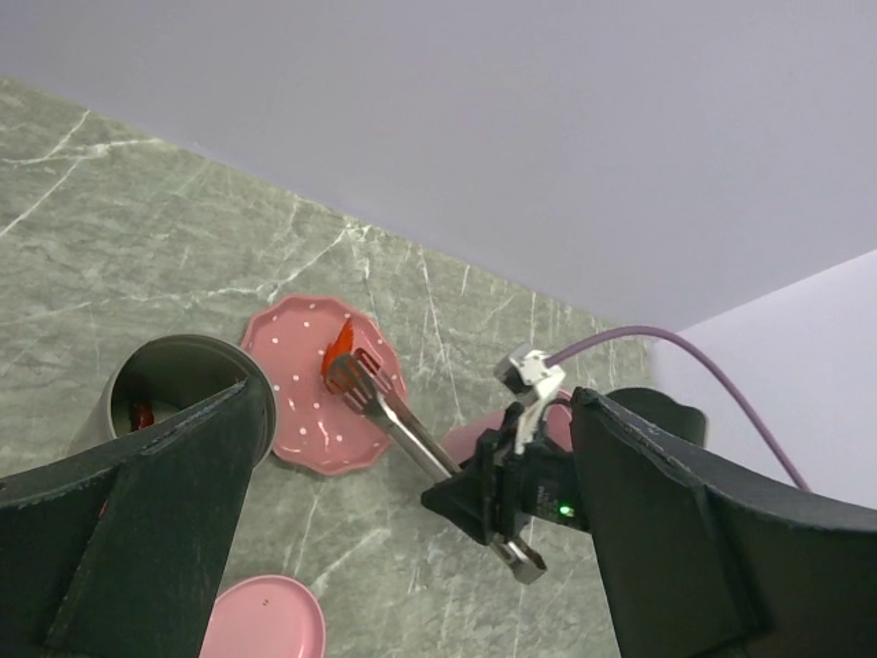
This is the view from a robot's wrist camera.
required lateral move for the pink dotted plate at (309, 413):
left
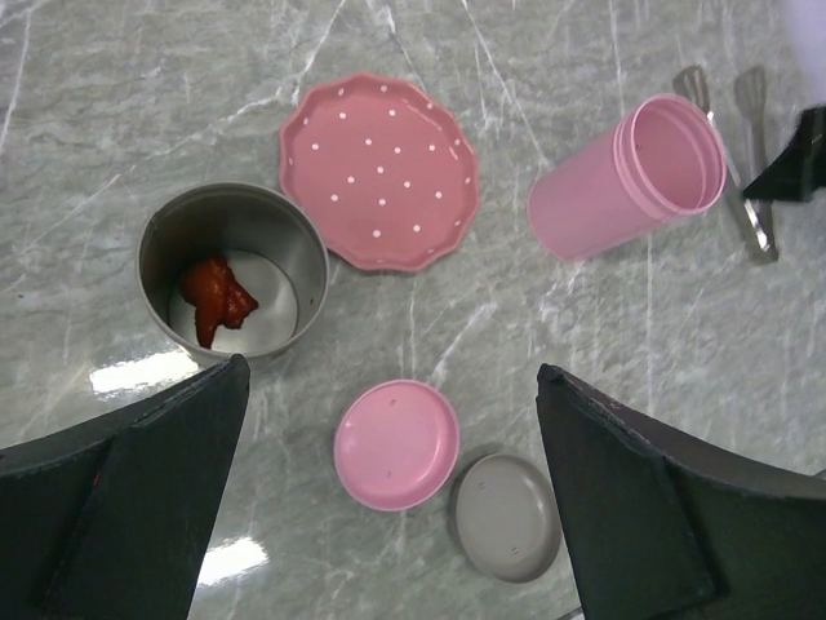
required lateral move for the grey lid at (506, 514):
right
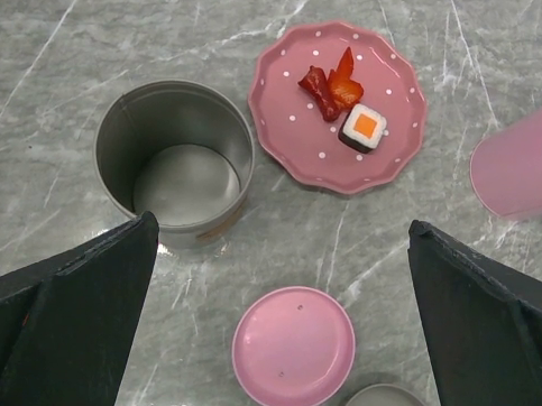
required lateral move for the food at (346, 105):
right
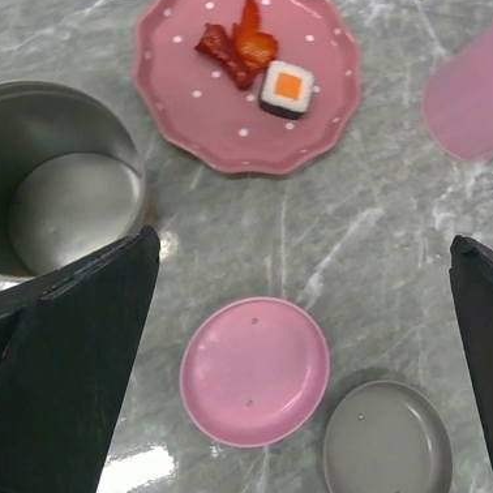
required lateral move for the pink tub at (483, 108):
right
